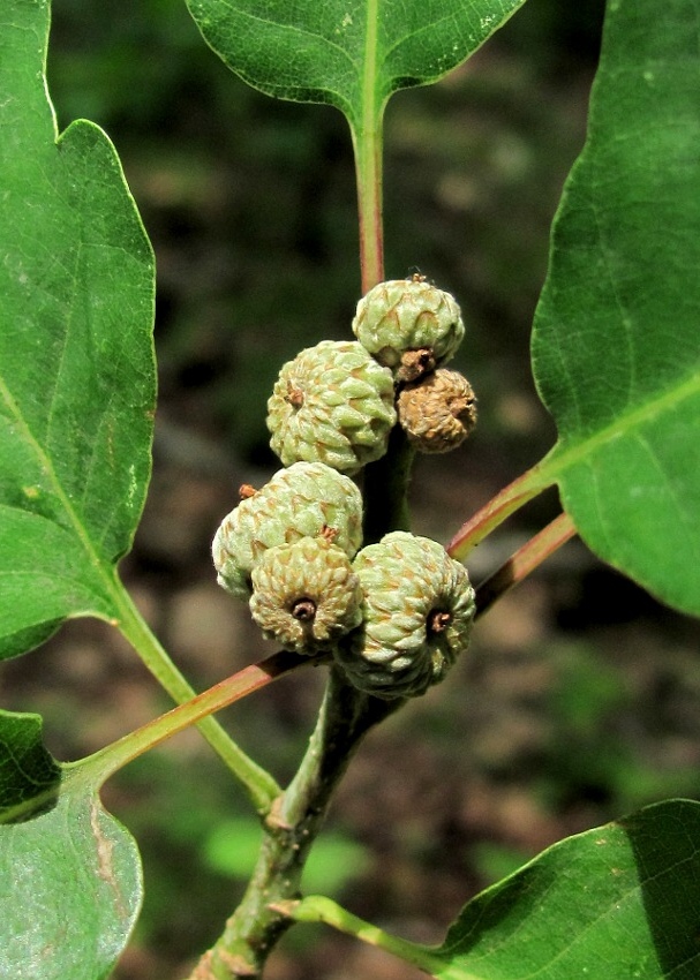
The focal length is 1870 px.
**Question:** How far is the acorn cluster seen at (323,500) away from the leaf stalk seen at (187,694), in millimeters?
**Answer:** 22 mm

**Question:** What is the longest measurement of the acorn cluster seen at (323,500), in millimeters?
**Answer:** 23 mm

